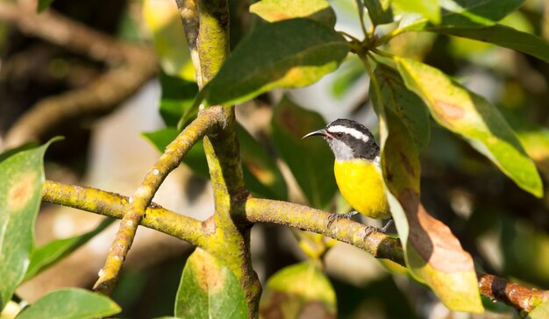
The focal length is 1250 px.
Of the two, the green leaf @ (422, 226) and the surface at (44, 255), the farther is the surface at (44, 255).
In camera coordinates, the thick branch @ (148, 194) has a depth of 662 millimeters.
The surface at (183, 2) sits 781 millimeters from the camera.
